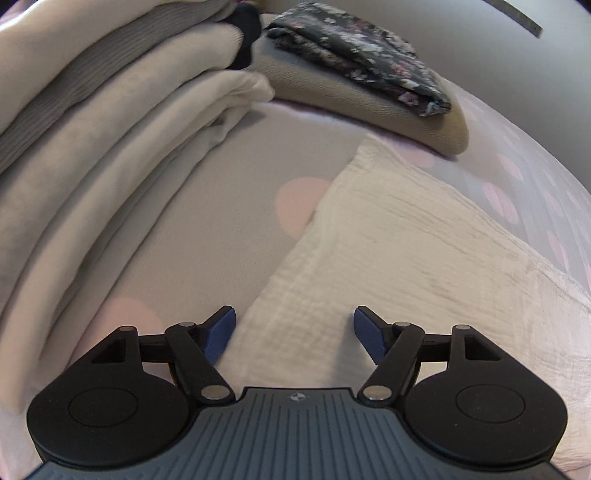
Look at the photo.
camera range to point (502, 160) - 39 centimetres
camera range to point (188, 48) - 12 centimetres
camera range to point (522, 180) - 37 centimetres
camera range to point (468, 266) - 22 centimetres
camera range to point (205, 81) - 16 centimetres
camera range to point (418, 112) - 28 centimetres
